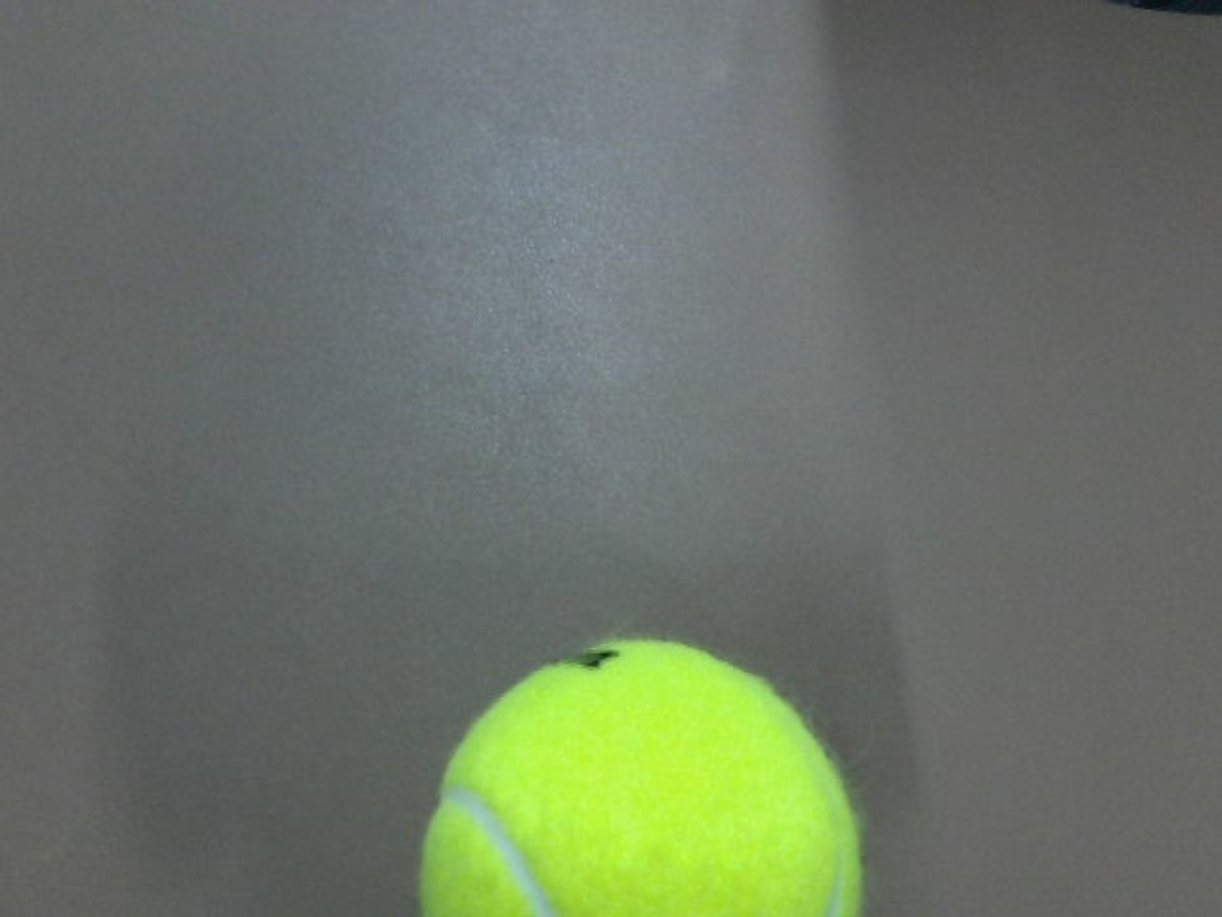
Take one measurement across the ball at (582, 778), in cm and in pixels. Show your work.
Real size: about 6.3 cm
Edge pixels: (443, 778), (841, 778)
Size in pixels = 841 - 443 = 398 px
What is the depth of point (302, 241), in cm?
20.4
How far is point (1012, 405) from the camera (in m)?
0.22
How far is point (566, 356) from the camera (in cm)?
20.5
